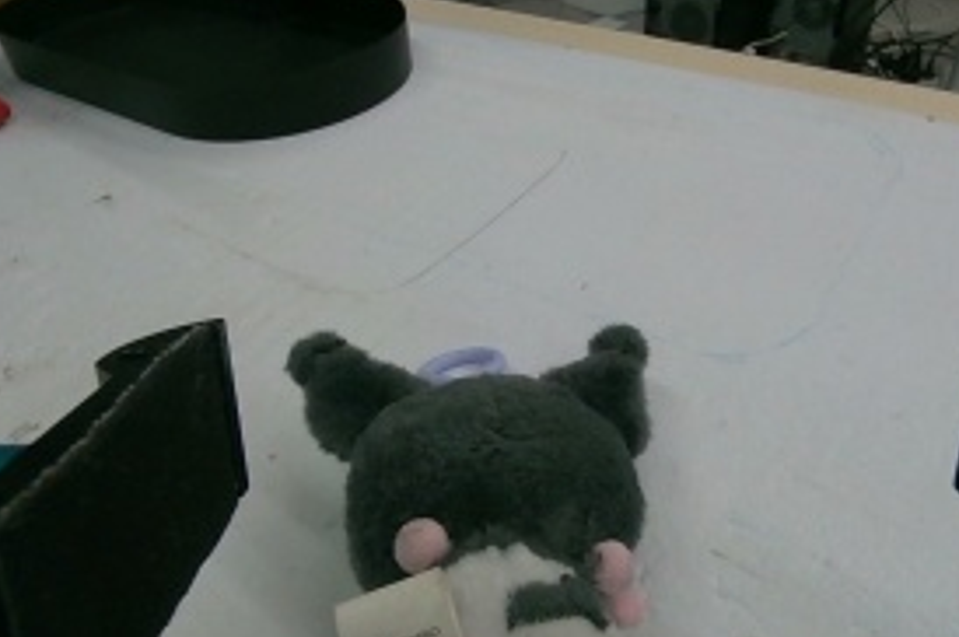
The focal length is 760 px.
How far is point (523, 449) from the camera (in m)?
0.150
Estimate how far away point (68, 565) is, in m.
0.061
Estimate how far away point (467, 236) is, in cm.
29.7
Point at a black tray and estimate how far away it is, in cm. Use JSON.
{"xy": [225, 50], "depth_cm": 47.0}
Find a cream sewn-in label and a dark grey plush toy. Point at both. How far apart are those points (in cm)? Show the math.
Cream sewn-in label: pixel (397, 624), depth ≈ 11.6 cm
Dark grey plush toy: pixel (488, 456), depth ≈ 14.7 cm
Gap across the image ≈ 2.4 cm
Depth gap = 14.7 - 11.6 = 3.1 cm
Straight-line distance = √(gap across the image² + depth gap²) = √(2.4² + 3.1²) = 3.9 cm
